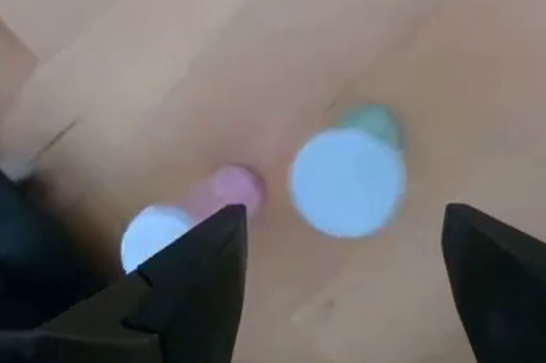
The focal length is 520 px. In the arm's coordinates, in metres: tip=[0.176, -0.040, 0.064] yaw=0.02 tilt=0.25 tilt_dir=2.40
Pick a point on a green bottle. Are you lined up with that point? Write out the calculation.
Green bottle: pixel (349, 175)
Spot straight below the gripper: (349, 206)
Gap right in the image ~ 0.000 m
Gap up in the image ~ 0.008 m
Image right, in the arm's axes = (cos(yaw), sin(yaw)) = (cos(0.02), sin(0.02)) = (1.000, 0.020)
Image up, in the arm's axes = (-sin(yaw), cos(yaw)) = (-0.020, 1.000)
Move = gap right * image right + gap up * image up = 0.000 * (1.000, 0.020) + 0.008 * (-0.020, 1.000) = (0.000, 0.008) m
Target = tip + move = (0.176, -0.040) + (0.000, 0.008) = (0.176, -0.032) m
Length of the move = sqrt(0.000**2 + 0.008**2) = 0.008 m
Lined up (within 0.02 m)? 0.008 < 0.02, so yes
